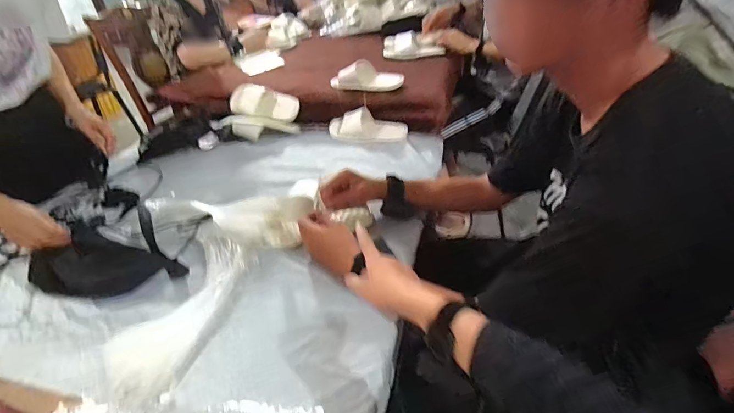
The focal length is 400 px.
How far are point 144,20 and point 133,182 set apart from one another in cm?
111.2

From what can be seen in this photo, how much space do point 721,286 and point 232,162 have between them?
3.388 ft

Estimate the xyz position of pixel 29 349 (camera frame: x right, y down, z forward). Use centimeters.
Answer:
(-55.3, 23.4, 65.5)

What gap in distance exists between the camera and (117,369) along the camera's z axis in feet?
2.008

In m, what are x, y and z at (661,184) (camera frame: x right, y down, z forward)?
(0.398, -0.029, 0.540)

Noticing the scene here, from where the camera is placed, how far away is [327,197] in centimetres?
79.6

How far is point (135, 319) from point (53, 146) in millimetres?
562

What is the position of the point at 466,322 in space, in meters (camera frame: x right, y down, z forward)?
(0.099, 0.115, 0.397)

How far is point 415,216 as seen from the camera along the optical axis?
0.840 metres

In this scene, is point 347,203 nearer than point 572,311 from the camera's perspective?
No

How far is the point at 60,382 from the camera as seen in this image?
603 millimetres

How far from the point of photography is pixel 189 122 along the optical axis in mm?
1245

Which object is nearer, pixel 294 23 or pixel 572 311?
pixel 572 311

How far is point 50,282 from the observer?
2.403ft

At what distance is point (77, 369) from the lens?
61.5cm

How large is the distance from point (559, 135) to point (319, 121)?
70.4cm

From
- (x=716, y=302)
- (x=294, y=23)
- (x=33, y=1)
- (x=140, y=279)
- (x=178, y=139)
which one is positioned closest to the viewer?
(x=716, y=302)

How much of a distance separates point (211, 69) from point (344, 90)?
52.7 centimetres

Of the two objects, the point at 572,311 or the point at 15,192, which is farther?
the point at 15,192

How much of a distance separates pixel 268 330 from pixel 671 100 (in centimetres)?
65.6

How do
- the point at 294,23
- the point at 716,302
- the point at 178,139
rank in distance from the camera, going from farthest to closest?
the point at 294,23, the point at 178,139, the point at 716,302

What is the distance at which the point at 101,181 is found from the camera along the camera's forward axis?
41.29 inches

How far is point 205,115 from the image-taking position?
1258mm
